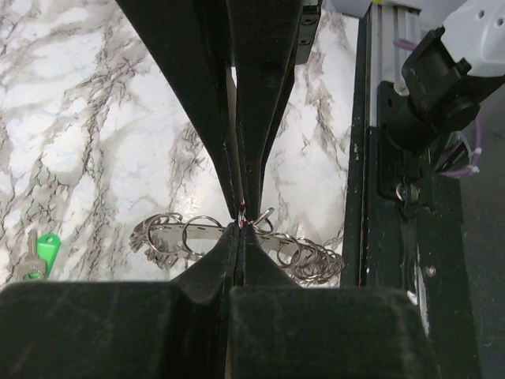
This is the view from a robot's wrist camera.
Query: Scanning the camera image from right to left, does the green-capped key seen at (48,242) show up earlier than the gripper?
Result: no
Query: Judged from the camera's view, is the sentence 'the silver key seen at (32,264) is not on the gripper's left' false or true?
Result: false
